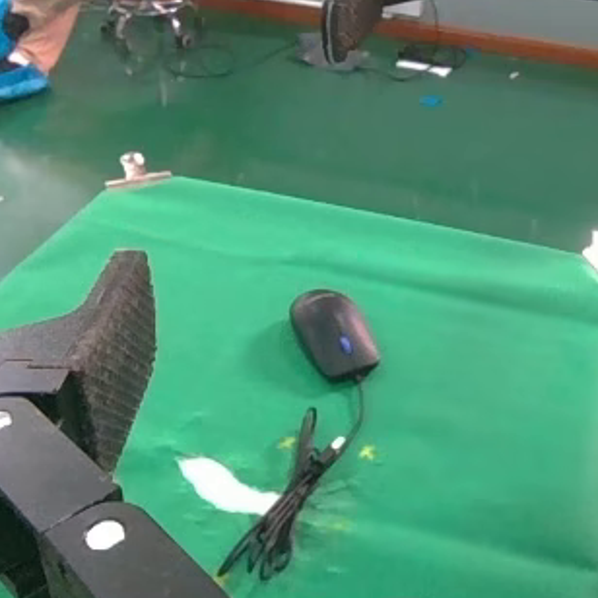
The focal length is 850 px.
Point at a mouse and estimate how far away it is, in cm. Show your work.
Pixel: (332, 334)
Edges: (306, 352), (364, 317)
Apparent size = √((364 - 306)² + (352 - 317)²) = 68 px
True size ≈ 6.3 cm
Distance from the camera = focal length × true size / apparent size = 850 × 6.3 / 68 = 78.8 cm
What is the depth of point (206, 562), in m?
0.589
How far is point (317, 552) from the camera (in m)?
0.595
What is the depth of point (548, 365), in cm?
76.2
